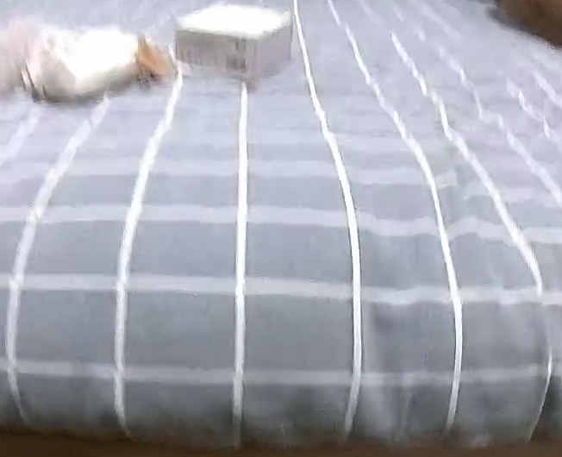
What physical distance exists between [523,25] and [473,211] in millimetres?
637

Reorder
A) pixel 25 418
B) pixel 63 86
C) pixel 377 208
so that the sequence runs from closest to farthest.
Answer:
pixel 25 418, pixel 377 208, pixel 63 86

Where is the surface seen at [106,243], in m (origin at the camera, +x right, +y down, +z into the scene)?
(-0.075, 0.005, 0.222)

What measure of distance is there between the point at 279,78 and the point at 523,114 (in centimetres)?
19.7

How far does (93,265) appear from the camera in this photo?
0.215 meters

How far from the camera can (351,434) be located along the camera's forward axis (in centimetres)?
21.7

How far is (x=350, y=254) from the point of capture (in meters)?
0.227

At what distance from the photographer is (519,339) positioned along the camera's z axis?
8.54 inches

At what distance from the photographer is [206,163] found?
266mm

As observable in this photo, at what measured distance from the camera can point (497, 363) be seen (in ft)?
0.703

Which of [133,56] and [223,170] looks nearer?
[223,170]

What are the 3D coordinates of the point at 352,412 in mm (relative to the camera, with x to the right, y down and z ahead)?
(30, 77, 212)

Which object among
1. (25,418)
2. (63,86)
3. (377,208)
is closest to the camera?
(25,418)

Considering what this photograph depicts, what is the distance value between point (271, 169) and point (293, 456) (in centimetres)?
14.7

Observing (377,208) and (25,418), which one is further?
(377,208)

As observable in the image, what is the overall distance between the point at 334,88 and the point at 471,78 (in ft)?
0.501

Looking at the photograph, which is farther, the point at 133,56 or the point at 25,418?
the point at 133,56

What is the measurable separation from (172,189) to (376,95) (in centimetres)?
19.7

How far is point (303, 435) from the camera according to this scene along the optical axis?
0.217 meters

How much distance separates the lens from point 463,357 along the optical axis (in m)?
0.214

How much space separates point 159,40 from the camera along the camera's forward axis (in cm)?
47.5

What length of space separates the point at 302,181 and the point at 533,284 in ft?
0.396

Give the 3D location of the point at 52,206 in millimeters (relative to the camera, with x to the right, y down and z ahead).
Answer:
(-108, -14, 237)
